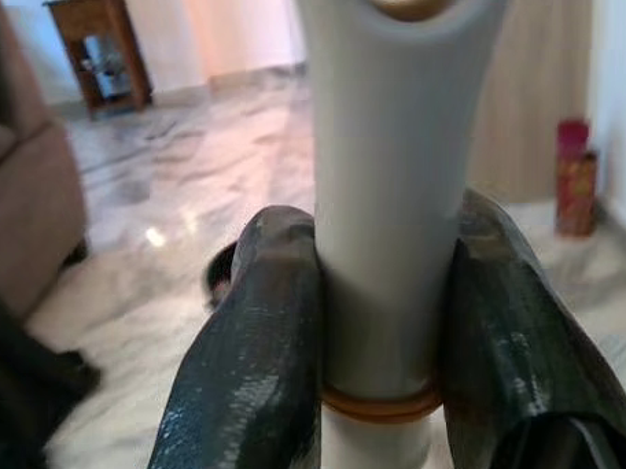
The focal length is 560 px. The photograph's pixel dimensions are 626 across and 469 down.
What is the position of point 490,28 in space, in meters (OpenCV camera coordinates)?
(0.020, -0.023, 0.061)

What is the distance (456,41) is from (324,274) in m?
0.036

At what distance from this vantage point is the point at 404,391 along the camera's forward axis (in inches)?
3.43

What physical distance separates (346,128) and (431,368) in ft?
0.138

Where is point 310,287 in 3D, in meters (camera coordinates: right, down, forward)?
(0.000, 0.007, 0.070)

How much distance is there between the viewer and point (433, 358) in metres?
0.086

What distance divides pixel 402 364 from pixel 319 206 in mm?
27

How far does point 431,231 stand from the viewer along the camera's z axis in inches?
2.82

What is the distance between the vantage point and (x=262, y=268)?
7.2 centimetres

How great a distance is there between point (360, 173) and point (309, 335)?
20 millimetres

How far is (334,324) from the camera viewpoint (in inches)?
3.24

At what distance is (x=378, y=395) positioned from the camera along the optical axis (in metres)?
0.087

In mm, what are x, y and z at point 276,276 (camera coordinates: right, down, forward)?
(-4, 5, 70)

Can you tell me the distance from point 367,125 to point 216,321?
2.9 cm

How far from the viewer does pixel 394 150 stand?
6.4 centimetres

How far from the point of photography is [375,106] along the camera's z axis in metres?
0.062

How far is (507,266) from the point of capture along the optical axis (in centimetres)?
7.2
